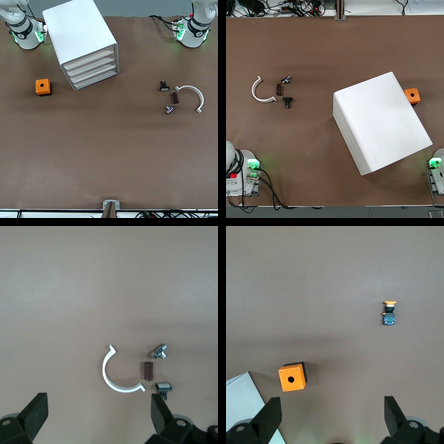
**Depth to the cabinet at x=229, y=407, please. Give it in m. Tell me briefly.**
Looks like 0.504 m.

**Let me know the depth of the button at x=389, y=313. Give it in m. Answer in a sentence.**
That's 0.564 m.

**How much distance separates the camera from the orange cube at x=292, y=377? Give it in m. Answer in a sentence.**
It's roughly 0.593 m from the lens.

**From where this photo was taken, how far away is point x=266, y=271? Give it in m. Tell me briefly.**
About 0.597 m from the camera.

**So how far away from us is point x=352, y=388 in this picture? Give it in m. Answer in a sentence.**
It's 0.642 m away.

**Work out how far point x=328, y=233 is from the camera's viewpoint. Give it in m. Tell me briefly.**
Approximately 0.564 m.

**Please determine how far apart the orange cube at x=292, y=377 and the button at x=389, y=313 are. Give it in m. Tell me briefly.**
Best guess: 0.385 m.

